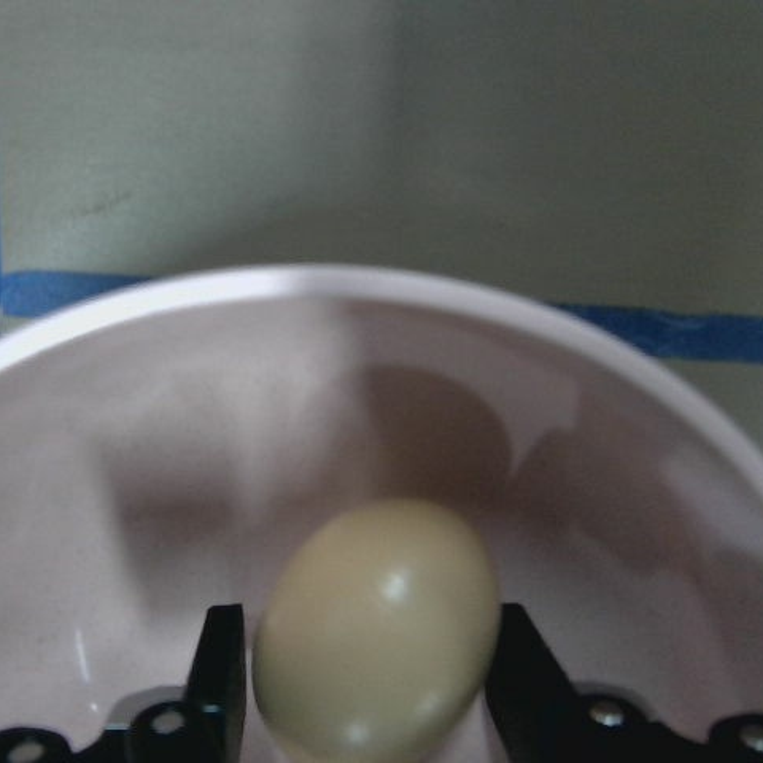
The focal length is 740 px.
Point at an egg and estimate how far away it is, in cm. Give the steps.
Pixel: (377, 628)
Opposite edges: (258, 631), (496, 631)
Size in pixels = 496 - 258 = 238 px
Physical size ≈ 4.5 cm
Distance = focal length × physical size / size in pixels = 740 × 4.5 / 238 = 14.0 cm
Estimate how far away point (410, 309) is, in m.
0.15
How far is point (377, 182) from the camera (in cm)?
14.5
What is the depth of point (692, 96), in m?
0.14
